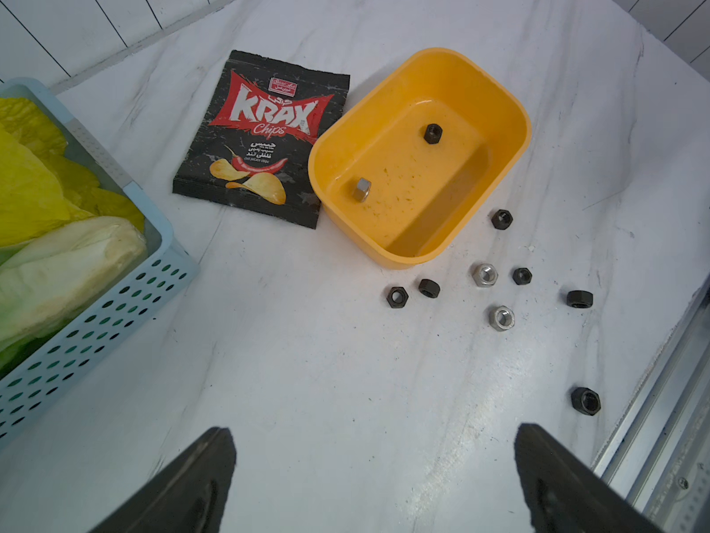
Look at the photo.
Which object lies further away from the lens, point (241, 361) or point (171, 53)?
Point (171, 53) is the more distant one.
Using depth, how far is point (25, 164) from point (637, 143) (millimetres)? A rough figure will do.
About 690 millimeters, straight-line.
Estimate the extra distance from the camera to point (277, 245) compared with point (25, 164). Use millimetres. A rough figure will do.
Around 108 millimeters deeper.
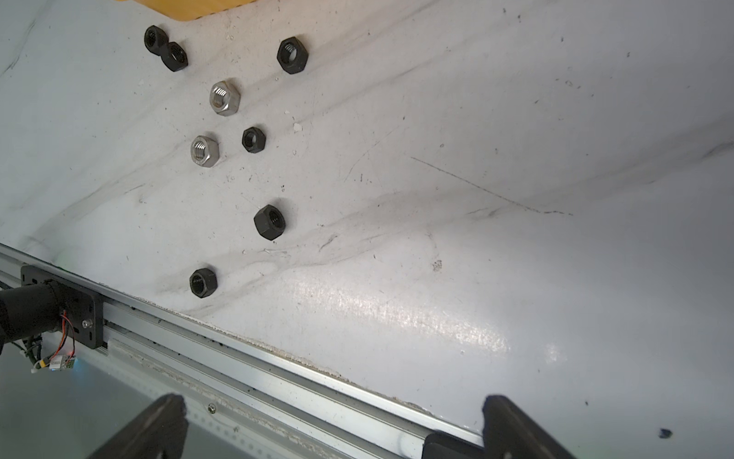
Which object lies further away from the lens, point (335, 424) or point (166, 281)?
Point (166, 281) is the more distant one.
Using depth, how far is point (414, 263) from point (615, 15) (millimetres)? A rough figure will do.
About 164 millimeters, straight-line.
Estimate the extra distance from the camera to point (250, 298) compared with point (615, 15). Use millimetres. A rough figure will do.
Around 99 millimeters deeper.
